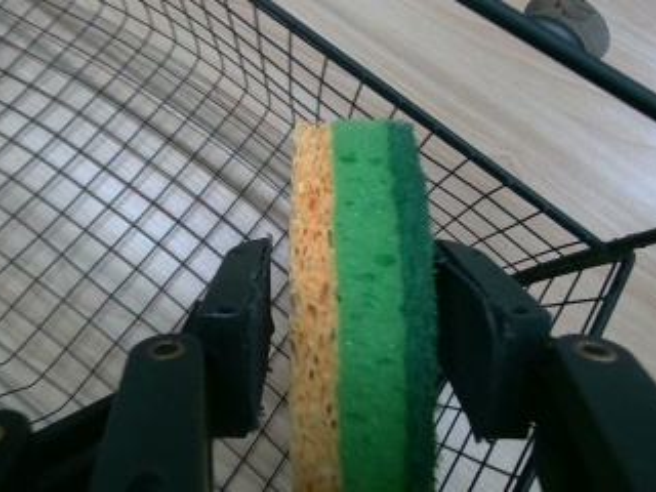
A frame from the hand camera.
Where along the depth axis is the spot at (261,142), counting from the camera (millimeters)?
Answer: 196 mm
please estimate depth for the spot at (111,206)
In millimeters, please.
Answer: 179 mm
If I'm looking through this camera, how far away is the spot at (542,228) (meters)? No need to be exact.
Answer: 0.21 m
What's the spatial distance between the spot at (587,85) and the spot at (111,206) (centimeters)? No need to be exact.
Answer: 24 cm
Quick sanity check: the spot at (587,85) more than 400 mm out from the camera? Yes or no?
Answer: No
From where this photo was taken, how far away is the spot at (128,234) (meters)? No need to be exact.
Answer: 0.18 m
